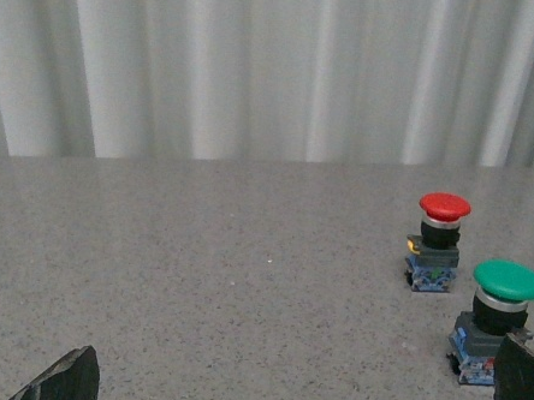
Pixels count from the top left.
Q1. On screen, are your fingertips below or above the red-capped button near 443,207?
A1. The fingertips appear below the red-capped button near 443,207 in the photo.

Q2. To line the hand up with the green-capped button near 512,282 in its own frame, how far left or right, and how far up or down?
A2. It's 14.9 cm to the right and 8.7 cm down.

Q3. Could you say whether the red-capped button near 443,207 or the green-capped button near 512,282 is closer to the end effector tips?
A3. That's the green-capped button.

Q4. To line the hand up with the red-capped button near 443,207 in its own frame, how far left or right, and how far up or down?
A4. The in-plane displacement from the gripper axis to the red-capped button near 443,207 amounts to 14.1 cm to the right and 8.1 cm down.

